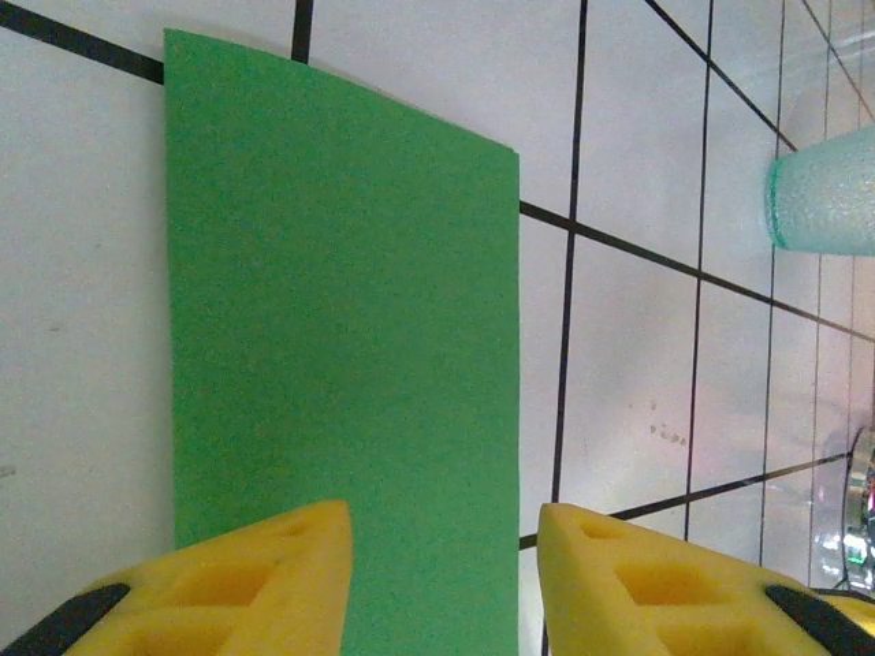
Going straight, would the gripper come within 4.3 cm of the long rectangle? True or false? true
The pale teal translucent cup stays still: does the gripper need to go right to line up with it? True or false? true
What depth direction, closer to the camera or farther from it, takes the long rectangle to the pale teal translucent cup? farther
